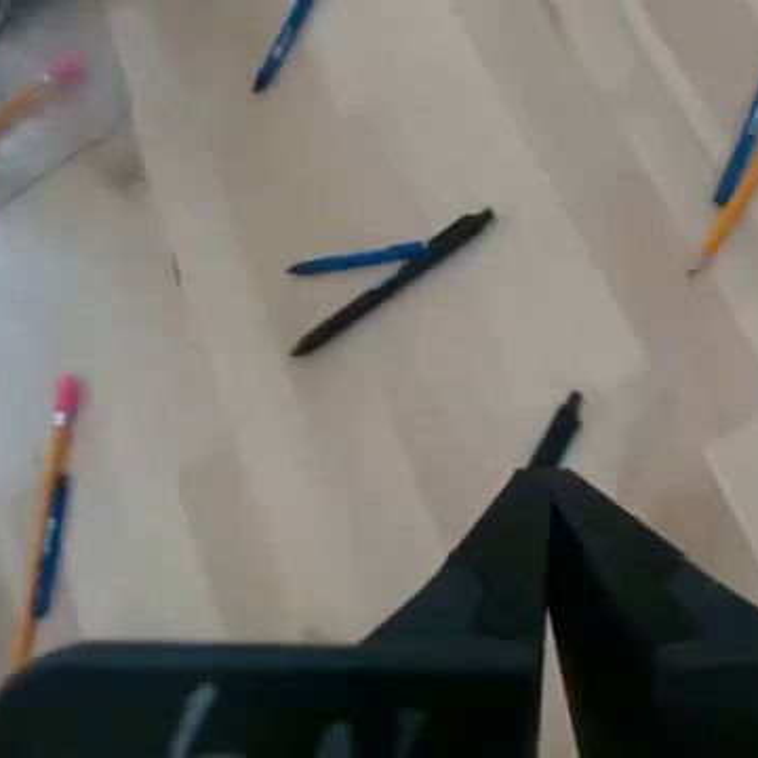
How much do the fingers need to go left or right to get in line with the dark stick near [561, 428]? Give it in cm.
3.0 cm right.

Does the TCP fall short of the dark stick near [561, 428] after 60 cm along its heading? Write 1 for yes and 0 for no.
0

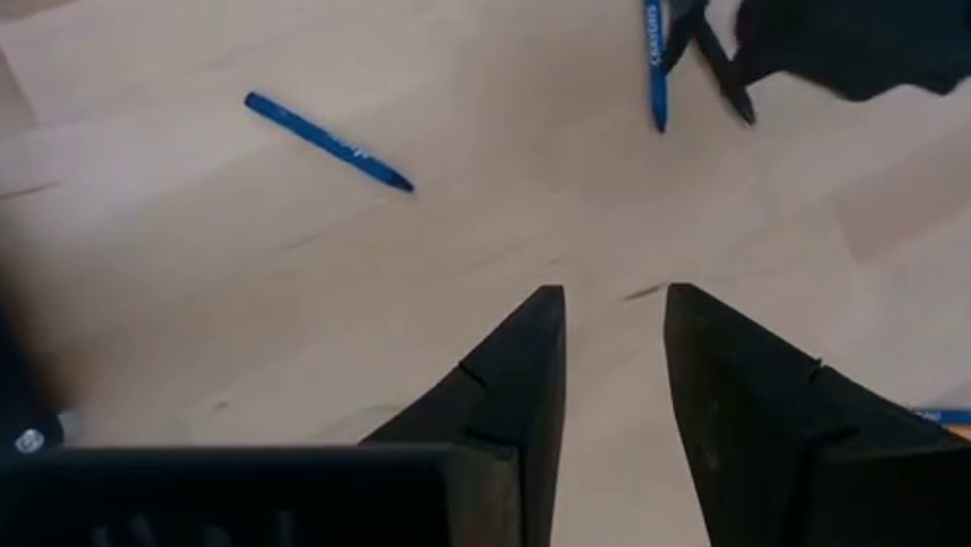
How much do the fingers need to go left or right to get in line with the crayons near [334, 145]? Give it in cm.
11.6 cm left.

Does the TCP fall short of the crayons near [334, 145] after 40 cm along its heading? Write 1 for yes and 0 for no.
0

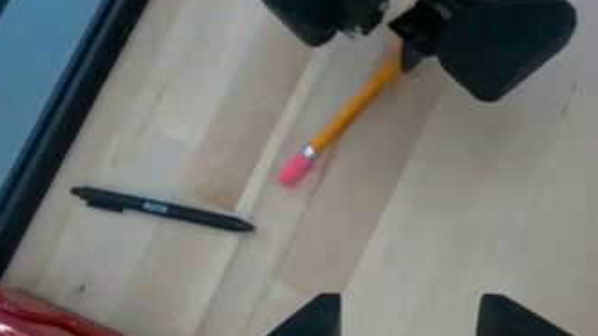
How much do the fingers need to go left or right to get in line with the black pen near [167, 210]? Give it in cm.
14.4 cm left.

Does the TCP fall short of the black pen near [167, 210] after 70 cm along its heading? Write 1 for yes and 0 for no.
0

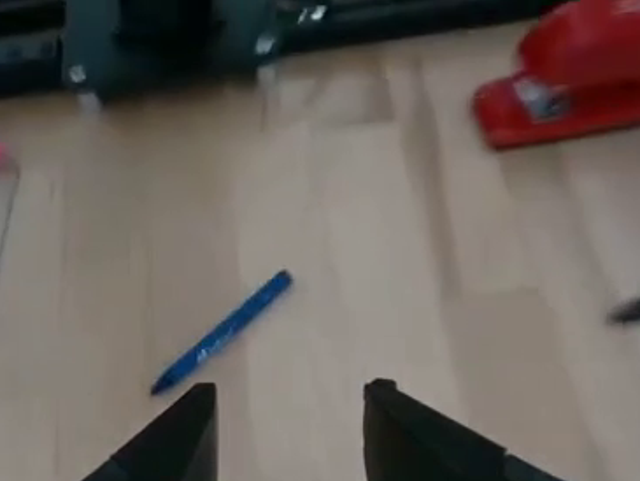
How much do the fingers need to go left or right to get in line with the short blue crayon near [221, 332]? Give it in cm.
2.3 cm left.

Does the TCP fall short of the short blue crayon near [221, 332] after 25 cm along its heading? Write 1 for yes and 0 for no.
0

